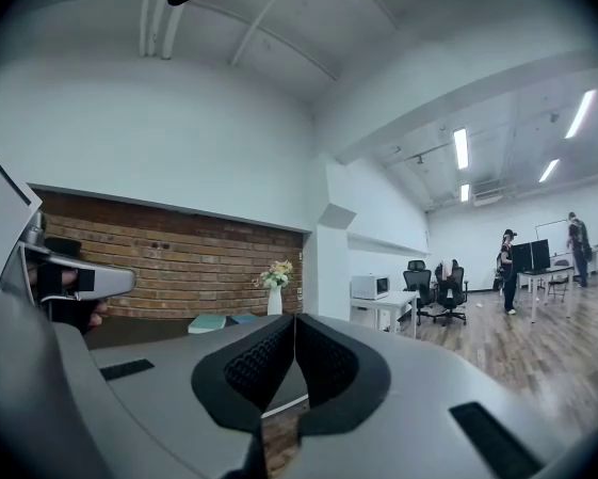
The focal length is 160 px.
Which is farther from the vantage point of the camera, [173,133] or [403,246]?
[403,246]

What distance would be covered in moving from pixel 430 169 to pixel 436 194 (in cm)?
159.7

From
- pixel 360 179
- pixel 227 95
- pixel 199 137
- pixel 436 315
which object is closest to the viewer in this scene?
pixel 199 137

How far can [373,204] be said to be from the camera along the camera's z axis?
207.9cm

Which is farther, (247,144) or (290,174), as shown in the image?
(290,174)

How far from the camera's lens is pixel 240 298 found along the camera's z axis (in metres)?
0.986

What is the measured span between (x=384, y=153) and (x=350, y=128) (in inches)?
64.81

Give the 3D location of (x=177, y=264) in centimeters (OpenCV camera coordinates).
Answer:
(-68.5, 14.2, 78.2)

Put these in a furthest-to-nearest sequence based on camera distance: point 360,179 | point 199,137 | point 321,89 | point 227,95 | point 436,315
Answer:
point 436,315 > point 360,179 > point 321,89 > point 227,95 > point 199,137

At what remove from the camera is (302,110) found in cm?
145.1

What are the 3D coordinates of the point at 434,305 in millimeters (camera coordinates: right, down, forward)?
(2648, 1311, 2510)

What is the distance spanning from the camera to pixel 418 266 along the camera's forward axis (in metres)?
2.409

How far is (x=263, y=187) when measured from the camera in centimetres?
105.4

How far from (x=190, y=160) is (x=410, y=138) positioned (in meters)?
2.853

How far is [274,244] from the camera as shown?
1197 mm

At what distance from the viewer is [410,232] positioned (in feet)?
10.076

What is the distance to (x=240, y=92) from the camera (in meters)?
1.013

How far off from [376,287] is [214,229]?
4.802 ft

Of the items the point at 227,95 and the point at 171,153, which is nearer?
the point at 171,153

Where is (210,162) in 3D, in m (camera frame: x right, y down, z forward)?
(-0.534, -0.461, 0.845)

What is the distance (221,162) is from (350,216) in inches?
42.41

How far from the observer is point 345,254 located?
1.414 m

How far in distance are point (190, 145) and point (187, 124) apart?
17.2 cm
